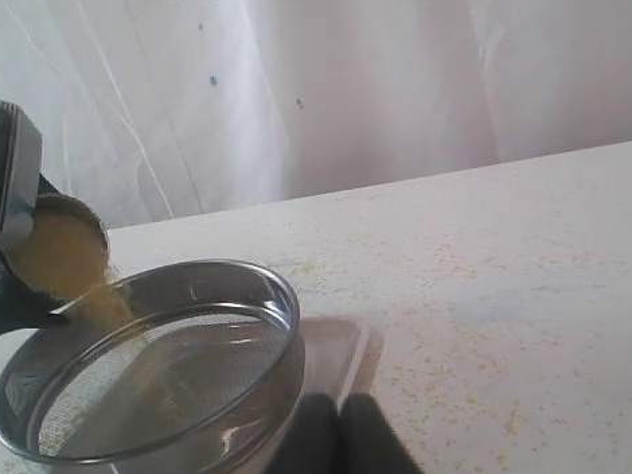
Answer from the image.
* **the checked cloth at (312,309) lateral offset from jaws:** not found
* **the tray at (342,341) left/right of gripper:** right
